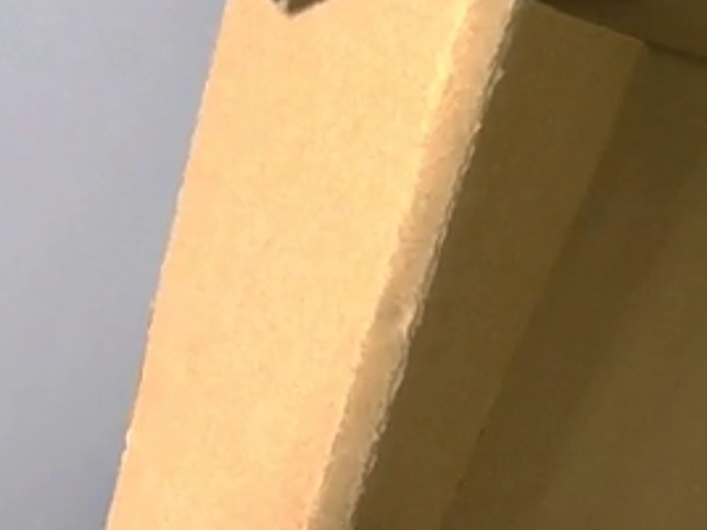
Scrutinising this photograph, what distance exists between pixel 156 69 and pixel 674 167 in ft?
1.295

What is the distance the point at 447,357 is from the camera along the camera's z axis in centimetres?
12.1

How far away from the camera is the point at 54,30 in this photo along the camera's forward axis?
0.518m

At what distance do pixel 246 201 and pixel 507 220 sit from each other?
0.039 m

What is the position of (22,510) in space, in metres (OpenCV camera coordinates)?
(-0.197, 0.146, 0.659)

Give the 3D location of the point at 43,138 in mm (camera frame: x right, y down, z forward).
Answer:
(-146, -58, 543)

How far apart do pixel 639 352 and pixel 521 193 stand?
0.090m

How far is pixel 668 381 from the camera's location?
0.208 metres

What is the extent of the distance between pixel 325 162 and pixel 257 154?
0.018 meters

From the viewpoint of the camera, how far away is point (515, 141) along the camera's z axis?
4.61 inches

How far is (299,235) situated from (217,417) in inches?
1.07

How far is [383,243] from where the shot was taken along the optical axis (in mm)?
118

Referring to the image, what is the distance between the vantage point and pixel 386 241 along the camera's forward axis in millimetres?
118

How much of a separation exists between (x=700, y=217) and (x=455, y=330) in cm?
9.1

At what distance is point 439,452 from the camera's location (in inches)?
5.00

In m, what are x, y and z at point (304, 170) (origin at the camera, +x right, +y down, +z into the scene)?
(-0.006, -0.011, 0.134)

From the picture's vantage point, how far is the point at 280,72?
14.2cm

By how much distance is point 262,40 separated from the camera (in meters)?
0.147
